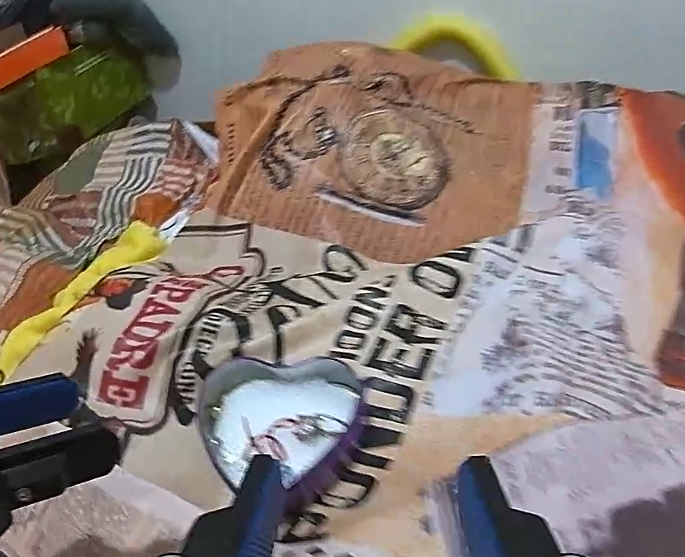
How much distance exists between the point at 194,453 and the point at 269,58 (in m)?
0.616

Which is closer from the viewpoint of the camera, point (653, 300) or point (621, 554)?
point (621, 554)

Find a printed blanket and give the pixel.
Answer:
[670,428]

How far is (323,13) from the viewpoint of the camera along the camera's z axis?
132.2cm

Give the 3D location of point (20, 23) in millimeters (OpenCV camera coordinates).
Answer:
(-951, -792, 1160)

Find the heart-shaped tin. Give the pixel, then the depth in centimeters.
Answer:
(289,428), 28.2 centimeters

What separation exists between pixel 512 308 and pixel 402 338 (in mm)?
83

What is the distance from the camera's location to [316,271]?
1.675 ft

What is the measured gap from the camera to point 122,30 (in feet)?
4.501

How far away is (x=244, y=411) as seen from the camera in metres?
0.298

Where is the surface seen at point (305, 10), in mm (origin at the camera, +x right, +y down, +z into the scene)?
(-111, -779, 1332)

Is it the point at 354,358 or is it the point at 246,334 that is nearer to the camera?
the point at 354,358

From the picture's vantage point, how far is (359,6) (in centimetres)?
127.5

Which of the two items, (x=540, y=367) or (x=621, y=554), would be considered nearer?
(x=621, y=554)

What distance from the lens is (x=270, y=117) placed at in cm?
57.1

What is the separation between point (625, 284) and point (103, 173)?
3.304 ft

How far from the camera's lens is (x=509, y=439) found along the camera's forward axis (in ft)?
0.819

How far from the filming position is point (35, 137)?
4.564 feet

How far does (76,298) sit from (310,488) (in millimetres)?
379
